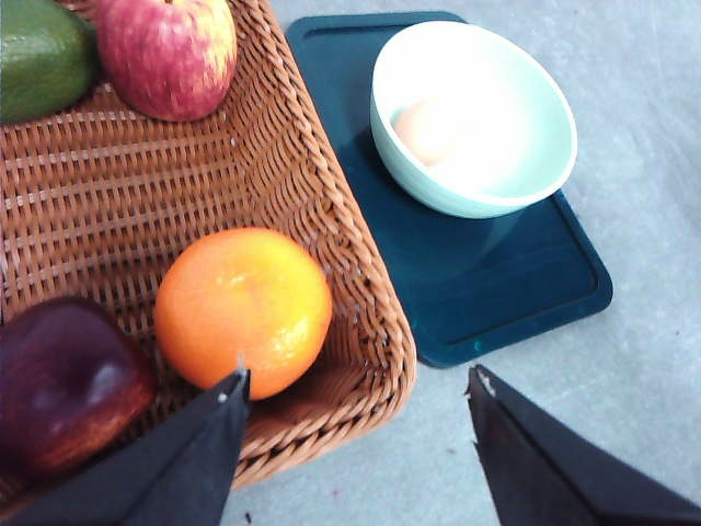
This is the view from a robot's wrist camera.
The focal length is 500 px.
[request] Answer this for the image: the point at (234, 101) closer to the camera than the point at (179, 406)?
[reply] No
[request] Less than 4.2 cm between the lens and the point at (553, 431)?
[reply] No
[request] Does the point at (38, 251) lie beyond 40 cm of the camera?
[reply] No
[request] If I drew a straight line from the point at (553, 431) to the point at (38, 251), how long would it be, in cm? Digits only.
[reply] 24.9
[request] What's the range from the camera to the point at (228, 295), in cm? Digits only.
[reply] 20.4
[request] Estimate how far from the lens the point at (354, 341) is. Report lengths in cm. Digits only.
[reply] 23.7
